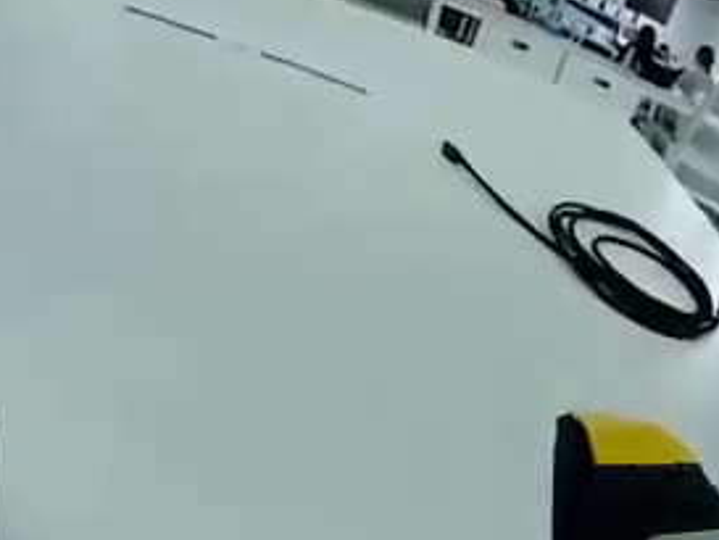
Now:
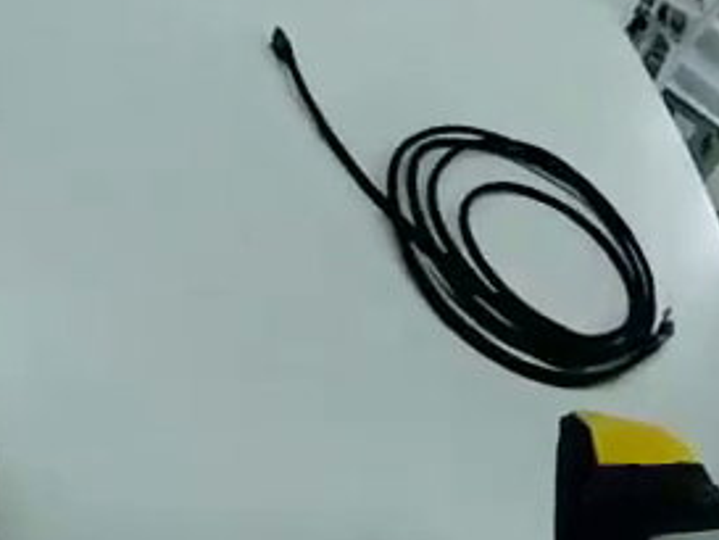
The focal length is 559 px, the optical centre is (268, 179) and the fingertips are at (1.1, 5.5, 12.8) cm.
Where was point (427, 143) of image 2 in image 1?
[559, 214]
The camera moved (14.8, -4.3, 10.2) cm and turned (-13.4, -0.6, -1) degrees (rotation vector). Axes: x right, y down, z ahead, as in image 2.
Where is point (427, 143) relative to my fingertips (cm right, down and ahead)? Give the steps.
Same point in image 1: (559, 214)
Lens distortion: too large to triangulate
Depth ≈ 27.6 cm
Right of the camera ≈ 8.1 cm
Down from the camera ≈ -1.8 cm
Offset = (right, down, depth) - fingertips = (8.1, -1.8, 27.6) - (1.1, 5.5, 12.8) = (7.0, -7.3, 14.8) cm
Between the fingers? no
